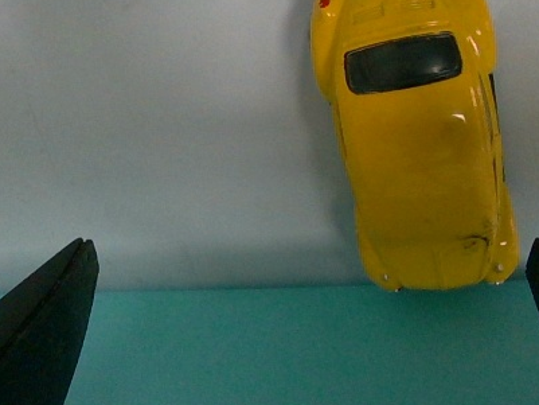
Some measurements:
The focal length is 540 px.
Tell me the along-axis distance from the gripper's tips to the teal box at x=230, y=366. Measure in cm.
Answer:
Something like 3.0cm.
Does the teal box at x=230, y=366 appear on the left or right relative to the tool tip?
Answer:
From what I can see, left.
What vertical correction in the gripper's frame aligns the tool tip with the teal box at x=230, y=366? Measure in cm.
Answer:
Move 7.8cm down.
